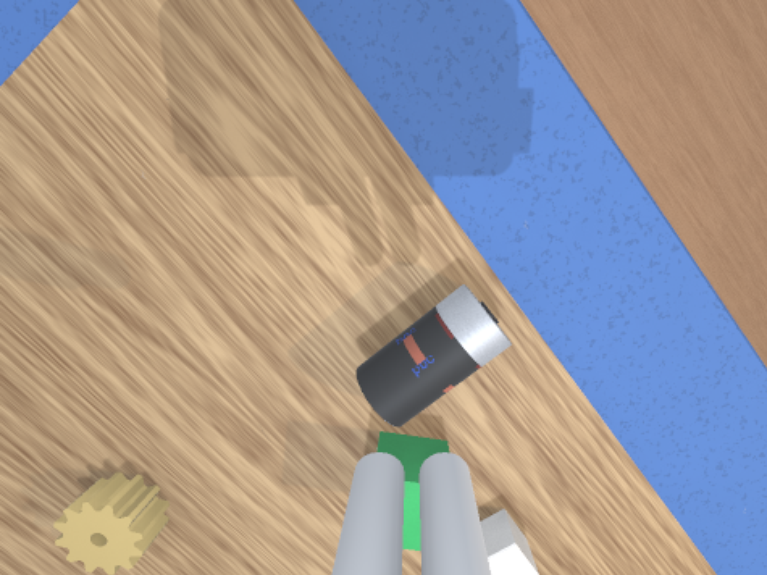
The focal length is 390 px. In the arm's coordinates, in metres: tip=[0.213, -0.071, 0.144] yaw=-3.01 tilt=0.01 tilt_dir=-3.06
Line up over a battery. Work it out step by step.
Battery: pixel (431, 357)
Where the gripper would land: (411, 369)
Error right in the picture ≈ 0.008 m
Error up in the picture ≈ 0.005 m
Picture right, in the arm's axes = (cos(yaw), sin(yaw)) = (cos(-3.01), sin(-3.01)) = (-0.991, -0.131)
Picture up, in the arm's axes = (-sin(yaw), cos(yaw)) = (0.131, -0.991)
Move = error right × picture right + error up × picture up = 0.008 × (-0.991, -0.131) + 0.005 × (0.131, -0.991) = (-0.007, -0.006) m
Goal = tip + move = (0.213, -0.071) + (-0.007, -0.006) = (0.206, -0.077) m
Distance to move = √((-0.007)² + (-0.006)²) = 0.009 m
Lined up before moving (within 0.02 m)? 0.009 < 0.02, so yes
